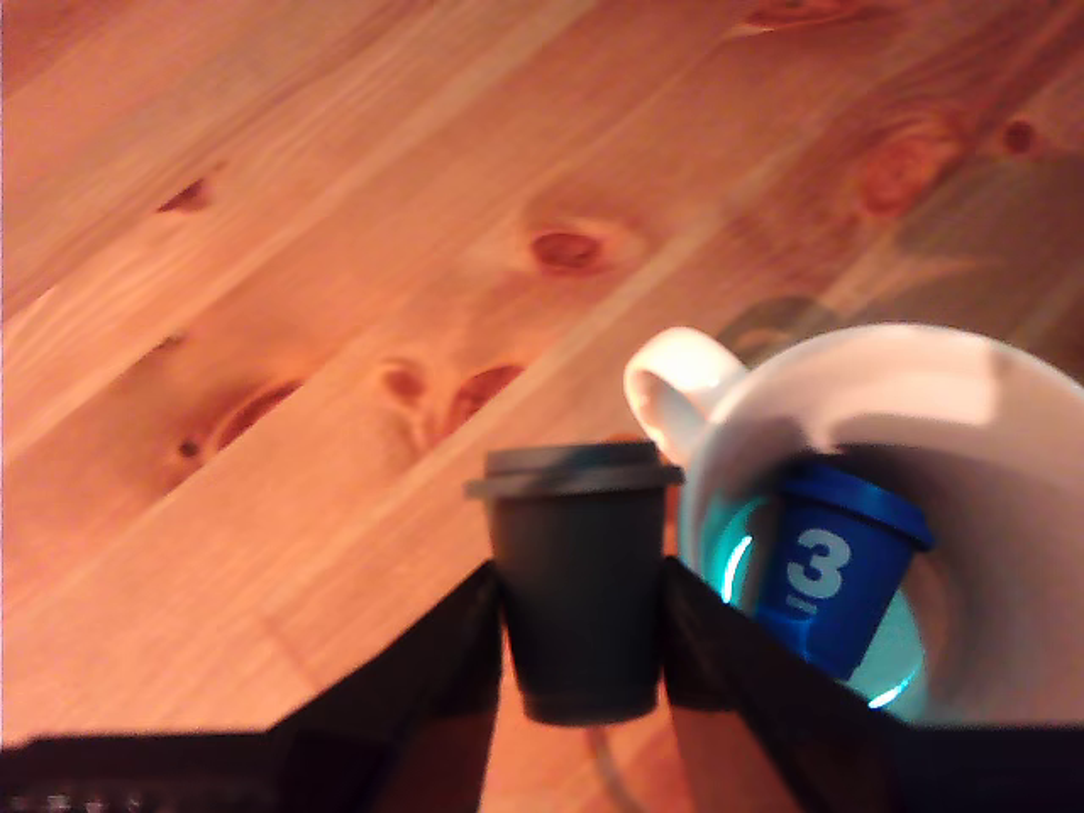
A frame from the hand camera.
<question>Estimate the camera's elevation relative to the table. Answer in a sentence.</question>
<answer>The lens's height over the table is 0.213 meters.</answer>
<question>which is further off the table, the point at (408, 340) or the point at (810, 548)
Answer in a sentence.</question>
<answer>The one that's higher is the point at (810, 548).</answer>
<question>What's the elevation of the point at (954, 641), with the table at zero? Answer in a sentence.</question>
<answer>The point at (954, 641) is 0.018 meters above the table.</answer>
